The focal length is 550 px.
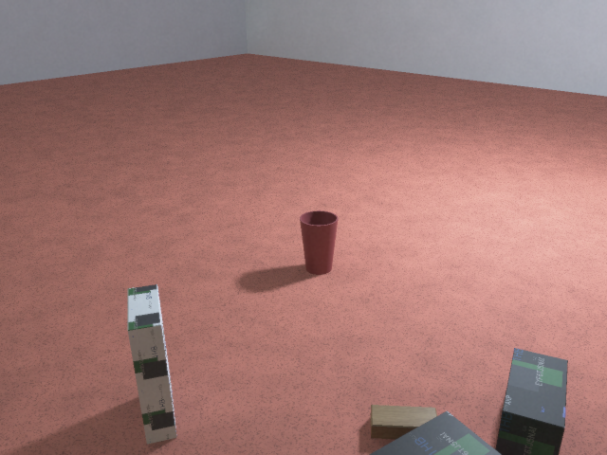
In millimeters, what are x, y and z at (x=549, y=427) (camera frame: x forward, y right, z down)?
(638, 288, 235)

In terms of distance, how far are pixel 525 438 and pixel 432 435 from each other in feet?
0.382

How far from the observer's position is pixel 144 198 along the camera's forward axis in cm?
150.5

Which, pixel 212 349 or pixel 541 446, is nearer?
pixel 541 446

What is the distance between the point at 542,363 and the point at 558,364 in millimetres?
20

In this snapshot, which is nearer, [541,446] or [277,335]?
[541,446]

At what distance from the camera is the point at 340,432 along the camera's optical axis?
725mm

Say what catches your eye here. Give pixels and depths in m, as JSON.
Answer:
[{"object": "cup", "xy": [319, 240], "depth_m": 1.071}, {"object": "block", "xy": [397, 420], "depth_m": 0.711}, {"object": "box", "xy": [533, 406], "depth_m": 0.663}]

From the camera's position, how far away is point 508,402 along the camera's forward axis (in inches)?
26.37

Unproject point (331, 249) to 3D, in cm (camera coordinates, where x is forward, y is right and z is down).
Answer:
(109.5, 5.5, 4.4)

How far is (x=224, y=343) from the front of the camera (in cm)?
90.7

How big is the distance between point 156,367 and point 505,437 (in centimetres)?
43.4

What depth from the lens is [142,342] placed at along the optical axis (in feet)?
2.148

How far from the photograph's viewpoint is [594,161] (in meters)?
1.776

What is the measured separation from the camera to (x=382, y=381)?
2.673 feet

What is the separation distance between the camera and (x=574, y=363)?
2.767 ft

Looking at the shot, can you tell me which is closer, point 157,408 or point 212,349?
point 157,408

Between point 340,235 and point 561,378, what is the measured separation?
2.128 ft
